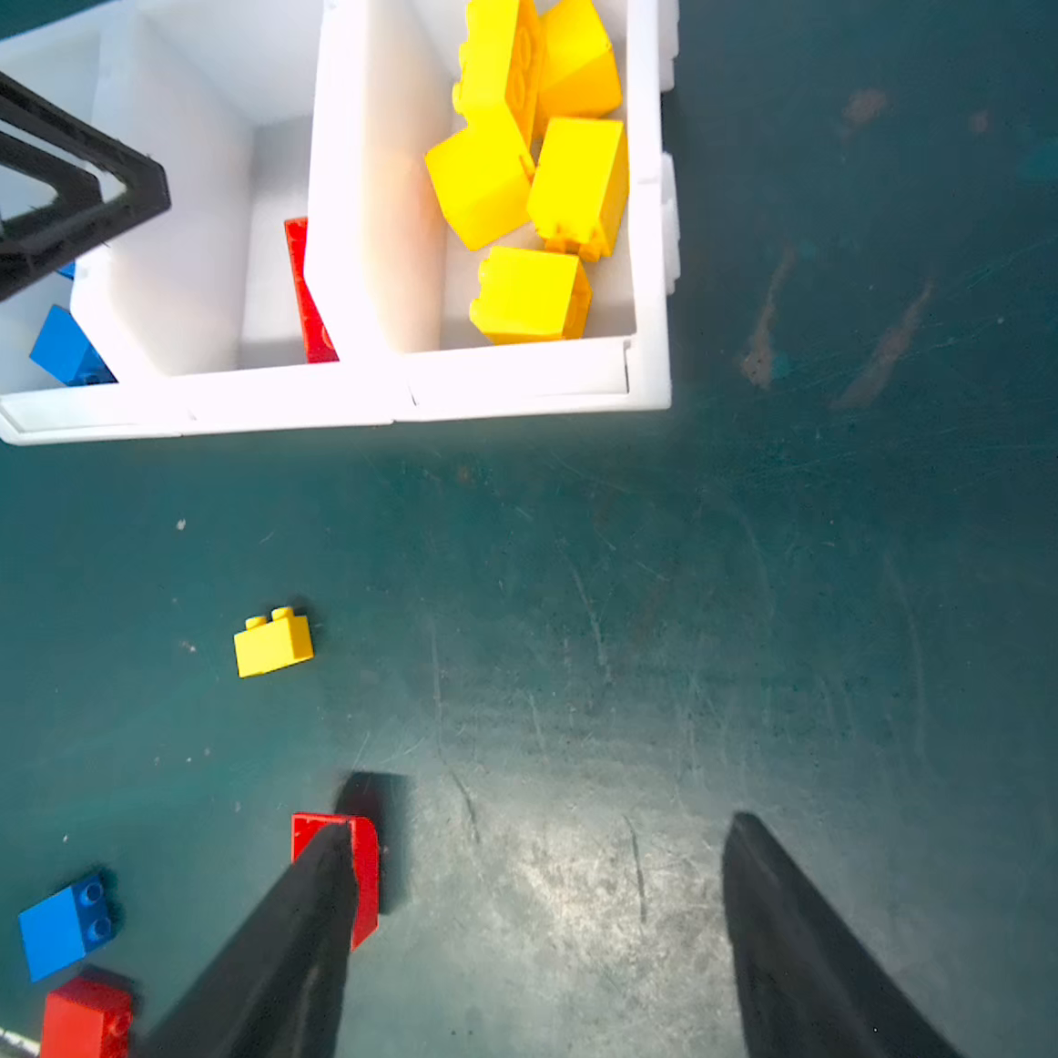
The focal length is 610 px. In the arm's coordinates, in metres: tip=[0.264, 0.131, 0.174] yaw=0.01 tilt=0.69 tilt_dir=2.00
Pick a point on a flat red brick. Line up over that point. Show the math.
Flat red brick: pixel (371, 870)
Going straight down, the gripper lands at: (645, 706)
Error right in the image ≈ -0.120 m
Error up in the image ≈ -0.069 m
Image right, in the arm's axes = (cos(yaw), sin(yaw)) = (cos(0.01), sin(0.01)) = (1.000, 0.010)
Image up, in the arm's axes = (-sin(yaw), cos(yaw)) = (-0.010, 1.000)
Move = error right · image right + error up · image up = -0.120 · (1.000, 0.010) + (-0.069) · (-0.010, 1.000) = (-0.119, -0.070) m
Goal = tip + move = (0.264, 0.131) + (-0.119, -0.070) = (0.145, 0.061) m
Length of the move = √((-0.119)² + (-0.070)²) = 0.138 m
Lined up already (within 0.02 m)? 0.138 ≥ 0.02, so no
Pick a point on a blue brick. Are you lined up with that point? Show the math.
Blue brick: pixel (64, 922)
Going straight down, the gripper lands at: (645, 706)
Error right in the image ≈ -0.289 m
Error up in the image ≈ -0.107 m
Image right, in the arm's axes = (cos(yaw), sin(yaw)) = (cos(0.01), sin(0.01)) = (1.000, 0.010)
Image up, in the arm's axes = (-sin(yaw), cos(yaw)) = (-0.010, 1.000)
Move = error right · image right + error up · image up = -0.289 · (1.000, 0.010) + (-0.107) · (-0.010, 1.000) = (-0.288, -0.110) m
Goal = tip + move = (0.264, 0.131) + (-0.288, -0.110) = (-0.024, 0.021) m
Length of the move = √((-0.288)² + (-0.110)²) = 0.308 m
Lined up (within 0.02 m)? 0.308 ≥ 0.02, so no
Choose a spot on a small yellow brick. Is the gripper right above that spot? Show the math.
Small yellow brick: pixel (273, 643)
Going straight down, the gripper lands at: (645, 706)
Error right in the image ≈ -0.171 m
Error up in the image ≈ 0.023 m
Image right, in the arm's axes = (cos(yaw), sin(yaw)) = (cos(0.01), sin(0.01)) = (1.000, 0.010)
Image up, in the arm's axes = (-sin(yaw), cos(yaw)) = (-0.010, 1.000)
Move = error right · image right + error up · image up = -0.171 · (1.000, 0.010) + 0.023 · (-0.010, 1.000) = (-0.171, 0.021) m
Goal = tip + move = (0.264, 0.131) + (-0.171, 0.021) = (0.093, 0.152) m
Length of the move = √((-0.171)² + 0.021²) = 0.172 m
Lined up (within 0.02 m)? 0.172 ≥ 0.02, so no
